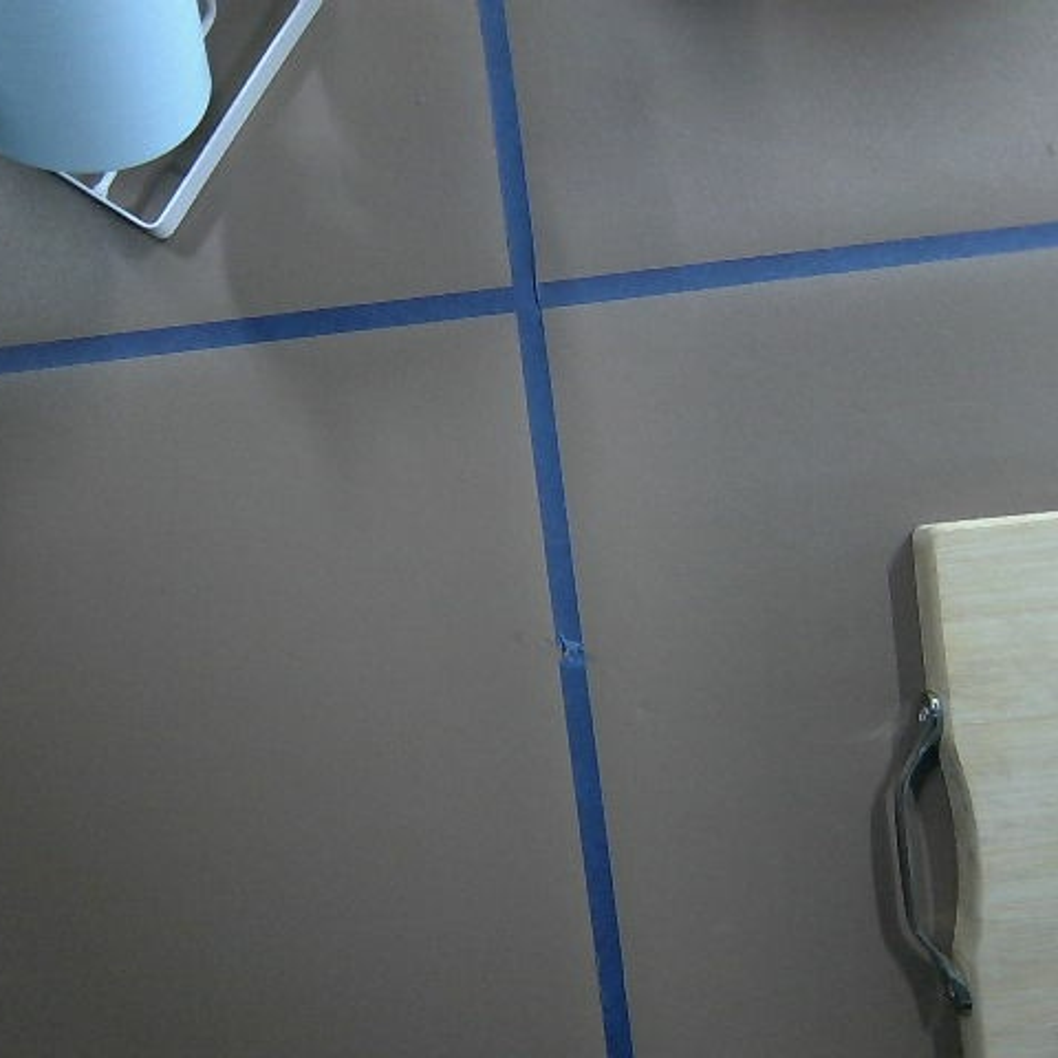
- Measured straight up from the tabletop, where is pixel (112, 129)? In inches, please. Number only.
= 4.1
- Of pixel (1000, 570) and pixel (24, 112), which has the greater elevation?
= pixel (24, 112)
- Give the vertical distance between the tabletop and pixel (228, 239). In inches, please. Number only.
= 0.0
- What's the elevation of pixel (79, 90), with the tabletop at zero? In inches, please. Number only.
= 4.5
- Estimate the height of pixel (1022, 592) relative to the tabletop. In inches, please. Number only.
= 0.6
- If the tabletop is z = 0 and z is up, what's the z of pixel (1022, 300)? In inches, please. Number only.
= 0.0
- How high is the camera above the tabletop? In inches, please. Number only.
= 15.3
